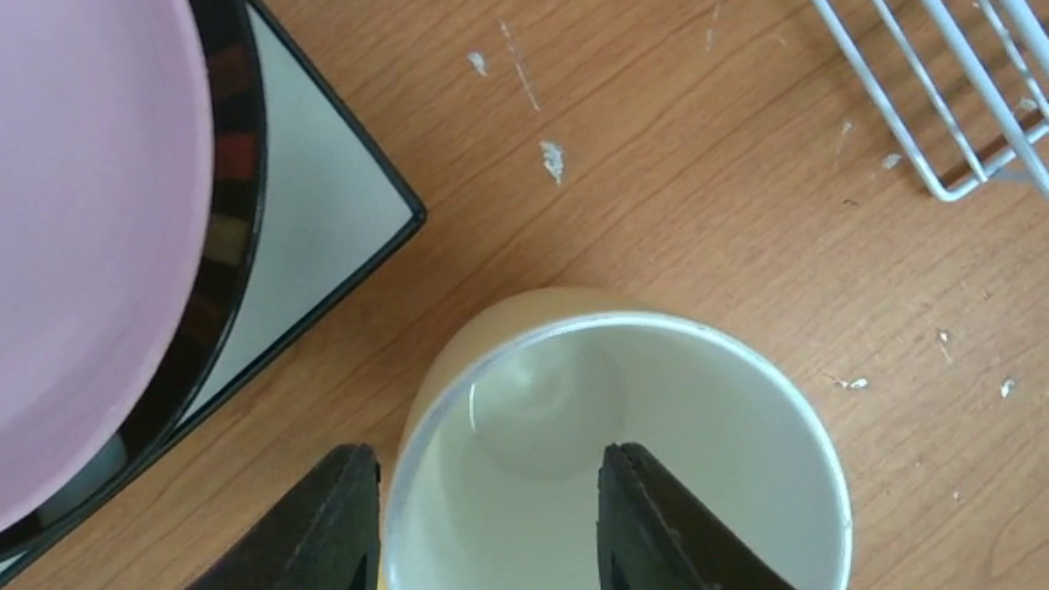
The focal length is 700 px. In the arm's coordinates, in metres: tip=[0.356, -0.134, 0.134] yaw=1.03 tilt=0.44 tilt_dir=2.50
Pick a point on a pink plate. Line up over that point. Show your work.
Pink plate: at (62, 98)
Where the gripper would land: (468, 348)
Error right in the picture ≈ -0.103 m
Error up in the picture ≈ 0.071 m
Picture right, in the arm's axes = (cos(yaw), sin(yaw)) = (cos(1.03), sin(1.03)) = (0.515, 0.857)
Picture up, in the arm's axes = (-sin(yaw), cos(yaw)) = (-0.857, 0.515)
Move = error right × picture right + error up × picture up = -0.103 × (0.515, 0.857) + 0.071 × (-0.857, 0.515) = (-0.114, -0.052) m
New position = tip + move = (0.356, -0.134) + (-0.114, -0.052) = (0.242, -0.186) m
Length of the move = √((-0.114)² + (-0.052)²) = 0.125 m
Lined up already (within 0.02 m)? 0.125 ≥ 0.02, so no
